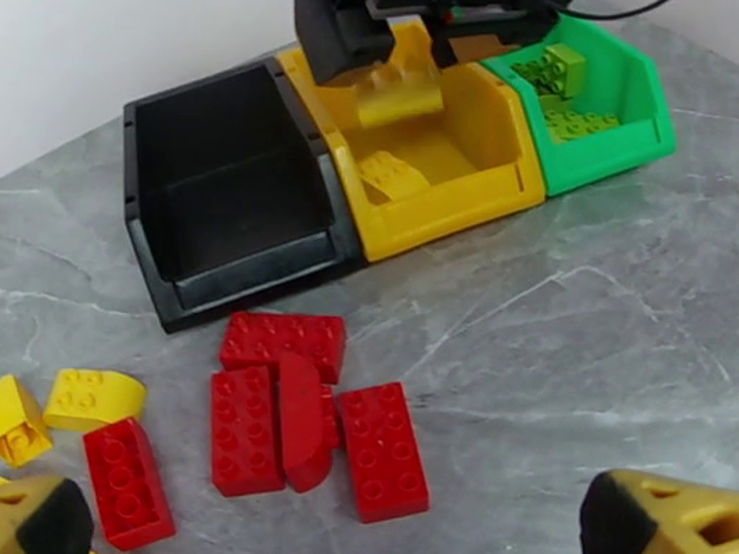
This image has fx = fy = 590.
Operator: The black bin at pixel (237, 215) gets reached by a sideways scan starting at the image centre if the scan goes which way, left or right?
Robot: Left
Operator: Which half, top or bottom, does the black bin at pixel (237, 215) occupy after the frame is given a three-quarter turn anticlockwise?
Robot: Top
